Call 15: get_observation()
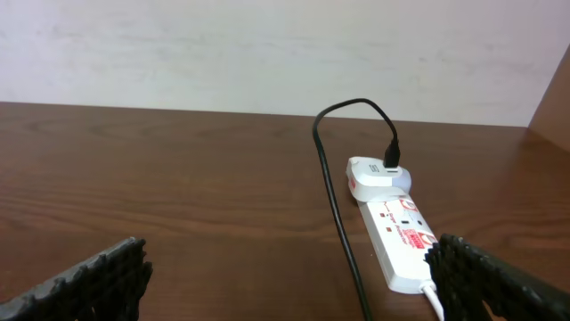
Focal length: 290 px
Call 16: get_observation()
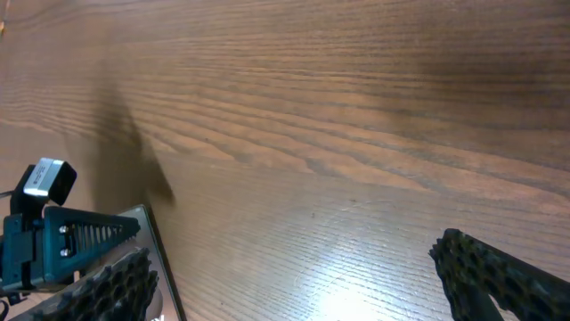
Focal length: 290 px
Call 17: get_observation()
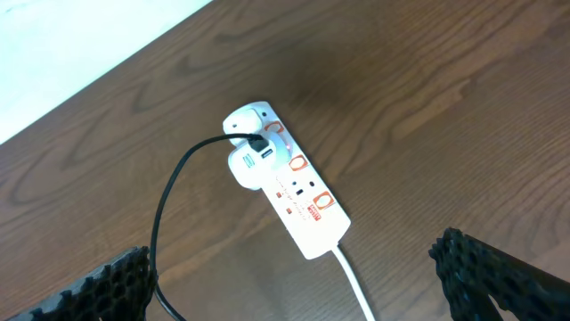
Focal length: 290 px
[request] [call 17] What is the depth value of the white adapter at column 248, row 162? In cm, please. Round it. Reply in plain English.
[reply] Its depth is about 33 cm.
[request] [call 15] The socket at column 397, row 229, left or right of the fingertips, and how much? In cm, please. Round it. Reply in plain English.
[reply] 12 cm right to line up with the socket at column 397, row 229.
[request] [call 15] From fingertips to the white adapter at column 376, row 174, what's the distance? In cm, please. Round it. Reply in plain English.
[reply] Close to 27 cm.
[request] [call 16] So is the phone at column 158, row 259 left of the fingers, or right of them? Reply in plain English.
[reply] Confirmed: left.
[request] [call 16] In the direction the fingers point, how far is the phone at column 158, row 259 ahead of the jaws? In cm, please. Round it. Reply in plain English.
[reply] 18 cm or so.
